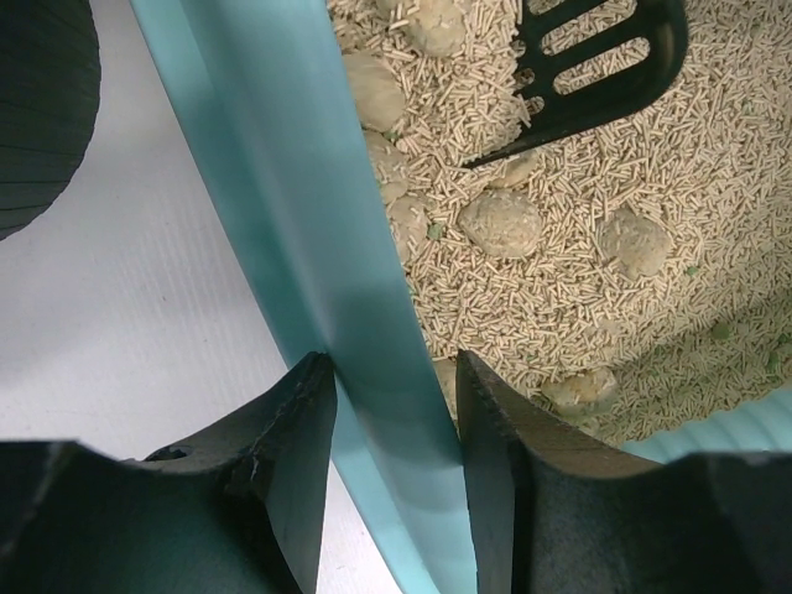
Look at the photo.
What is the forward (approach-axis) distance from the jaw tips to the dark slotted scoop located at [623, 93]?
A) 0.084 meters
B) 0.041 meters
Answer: A
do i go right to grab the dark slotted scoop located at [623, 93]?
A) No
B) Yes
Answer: B
